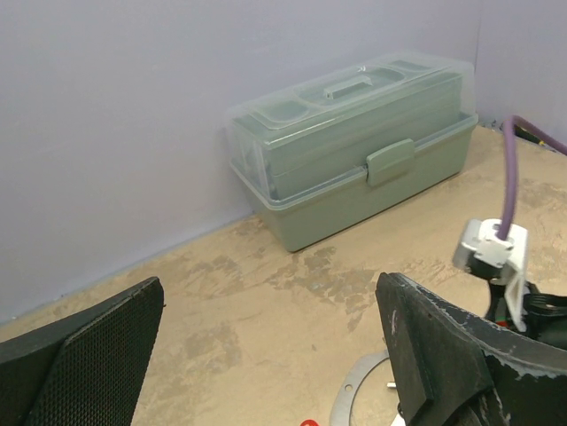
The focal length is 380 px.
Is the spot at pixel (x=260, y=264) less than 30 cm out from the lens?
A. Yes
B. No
B
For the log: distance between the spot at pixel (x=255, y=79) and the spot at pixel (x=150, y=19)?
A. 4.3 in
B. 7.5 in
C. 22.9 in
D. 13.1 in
B
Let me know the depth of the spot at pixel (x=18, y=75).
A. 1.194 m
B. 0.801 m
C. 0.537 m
C
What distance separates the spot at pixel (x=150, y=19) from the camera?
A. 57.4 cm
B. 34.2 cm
A
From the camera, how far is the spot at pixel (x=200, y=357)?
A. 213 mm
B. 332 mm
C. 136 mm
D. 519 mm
D
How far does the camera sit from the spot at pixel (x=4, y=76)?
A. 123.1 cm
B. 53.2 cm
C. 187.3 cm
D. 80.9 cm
B
